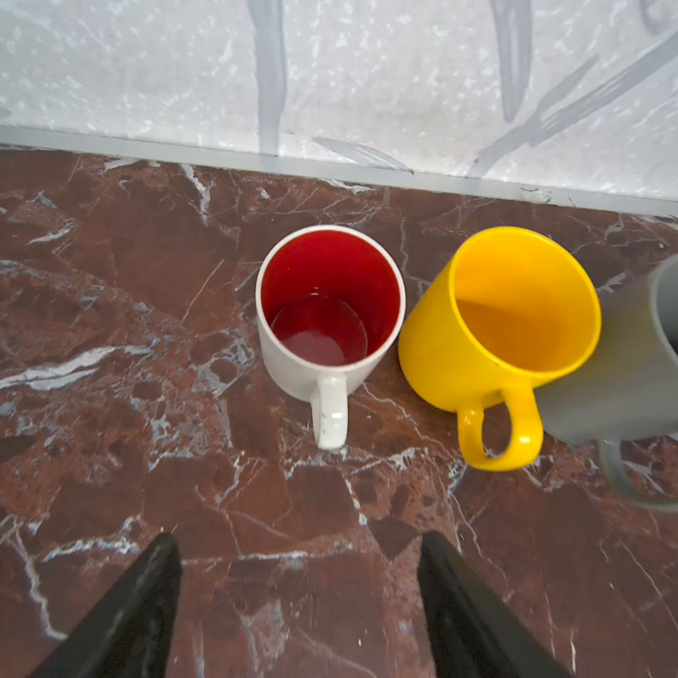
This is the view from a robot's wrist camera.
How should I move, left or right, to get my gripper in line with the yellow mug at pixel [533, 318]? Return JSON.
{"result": "right"}
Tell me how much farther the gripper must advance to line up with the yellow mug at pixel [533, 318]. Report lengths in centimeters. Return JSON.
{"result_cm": 15.3}
